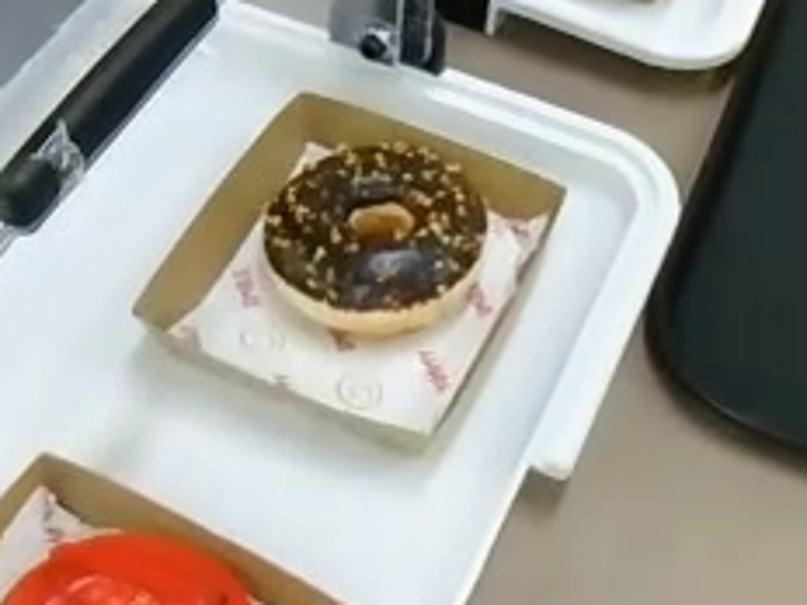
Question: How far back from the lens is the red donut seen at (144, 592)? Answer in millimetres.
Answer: Around 404 mm.

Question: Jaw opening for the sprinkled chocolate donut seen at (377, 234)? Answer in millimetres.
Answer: Around 90 mm.

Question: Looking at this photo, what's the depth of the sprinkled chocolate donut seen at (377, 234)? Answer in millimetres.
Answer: Around 521 mm.

